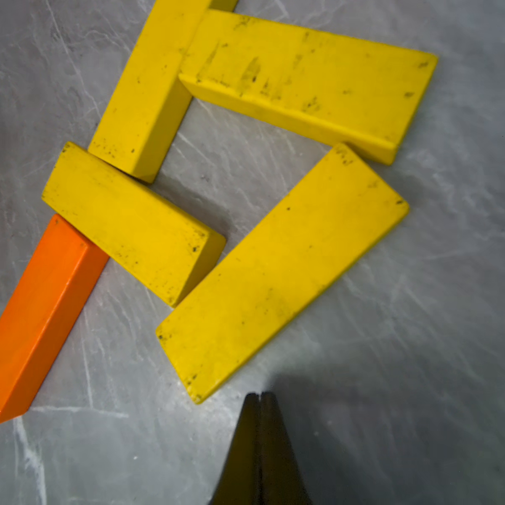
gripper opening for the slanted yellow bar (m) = 0.03
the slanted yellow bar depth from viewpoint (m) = 0.09
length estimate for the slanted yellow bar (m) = 0.09
